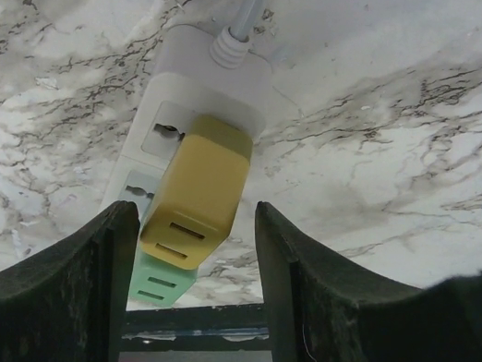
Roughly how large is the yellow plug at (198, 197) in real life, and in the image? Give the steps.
Physical size ≈ 5.6 cm
Endpoints: (171, 264), (229, 126)
Size in the image = √((229 - 171)² + (264 - 126)²) = 150 px
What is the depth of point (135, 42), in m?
0.17
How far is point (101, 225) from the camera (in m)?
0.12
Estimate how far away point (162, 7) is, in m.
0.16
